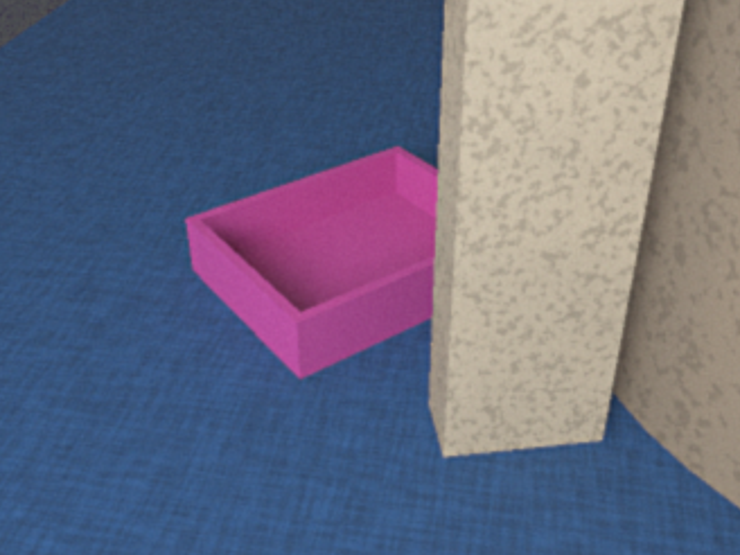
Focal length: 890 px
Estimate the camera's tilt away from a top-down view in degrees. 55
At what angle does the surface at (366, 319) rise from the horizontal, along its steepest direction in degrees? 90
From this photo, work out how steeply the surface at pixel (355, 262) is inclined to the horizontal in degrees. 0
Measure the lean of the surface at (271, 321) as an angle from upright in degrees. 0
